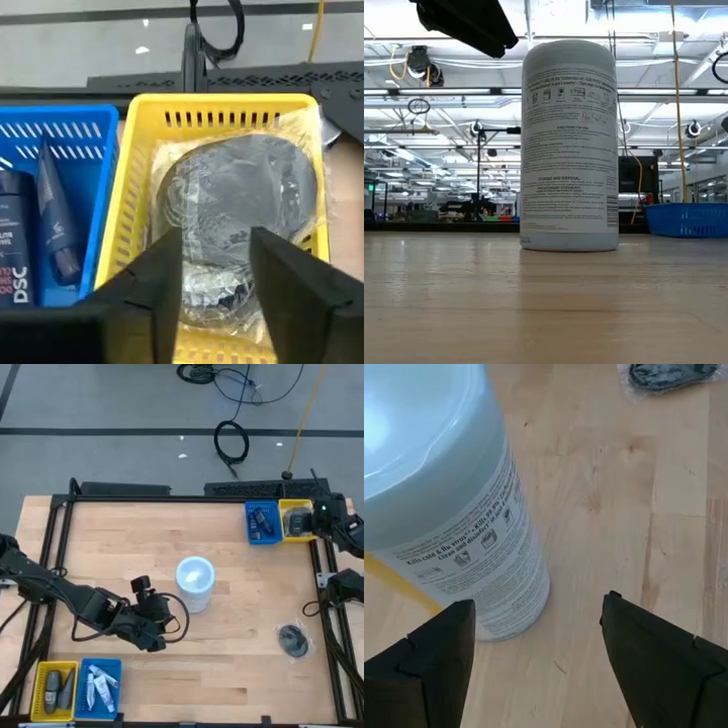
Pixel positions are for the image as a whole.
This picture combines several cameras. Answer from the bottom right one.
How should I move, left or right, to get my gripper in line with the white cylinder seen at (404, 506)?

left

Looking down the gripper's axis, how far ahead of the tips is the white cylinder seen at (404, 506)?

approximately 0.020m

